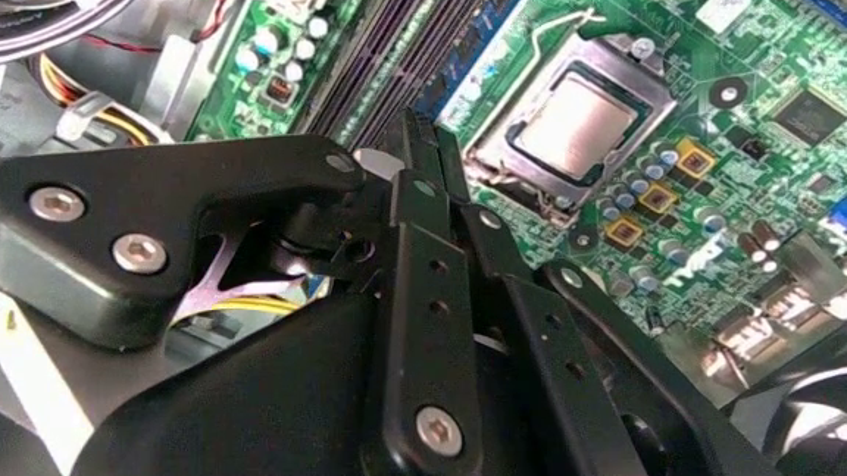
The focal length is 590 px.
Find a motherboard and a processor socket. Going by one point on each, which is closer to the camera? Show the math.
Motherboard: pixel (616, 15), depth: about 18.9 cm
Processor socket: pixel (550, 147), depth: about 21.0 cm
Depths: 18.9 < 21.0
Closer: motherboard
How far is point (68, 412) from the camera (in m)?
0.07
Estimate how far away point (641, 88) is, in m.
0.20
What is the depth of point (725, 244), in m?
0.23
